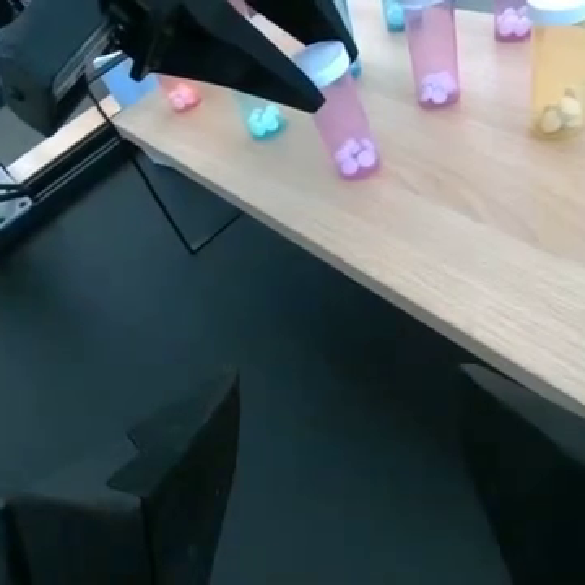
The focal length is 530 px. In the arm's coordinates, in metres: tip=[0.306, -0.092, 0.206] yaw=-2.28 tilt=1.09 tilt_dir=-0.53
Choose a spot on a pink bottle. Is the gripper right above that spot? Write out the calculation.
Pink bottle: pixel (322, 59)
Going straight down, the gripper lands at: (406, 500)
Offset right in the image ≈ -0.002 m
Offset up in the image ≈ 0.167 m
Image right, in the arm's axes = (cos(yaw), sin(yaw)) = (cos(-2.28), sin(-2.28)) = (-0.651, -0.759)
Image up, in the arm's axes = (-sin(yaw), cos(yaw)) = (0.759, -0.651)
Move = offset right · image right + offset up · image up = -0.002 · (-0.651, -0.759) + 0.167 · (0.759, -0.651) = (0.128, -0.107) m
New position = tip + move = (0.306, -0.092) + (0.128, -0.107) = (0.434, -0.199) m
Length of the move = √(0.128² + (-0.107)²) = 0.167 m
Lined up (within 0.02 m)? 0.167 ≥ 0.02, so no
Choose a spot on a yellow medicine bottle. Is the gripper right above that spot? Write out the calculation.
Yellow medicine bottle: pixel (569, 62)
Going straight down, the gripper lands at: (406, 500)
Offset right in the image ≈ 0.095 m
Offset up in the image ≈ 0.152 m
Image right, in the arm's axes = (cos(yaw), sin(yaw)) = (cos(-2.28), sin(-2.28)) = (-0.651, -0.759)
Image up, in the arm's axes = (-sin(yaw), cos(yaw)) = (0.759, -0.651)
Move = offset right · image right + offset up · image up = 0.095 · (-0.651, -0.759) + 0.152 · (0.759, -0.651) = (0.054, -0.171) m
New position = tip + move = (0.306, -0.092) + (0.054, -0.171) = (0.360, -0.263) m
Length of the move = √(0.054² + (-0.171)²) = 0.179 m
Lined up (within 0.02 m)? 0.179 ≥ 0.02, so no
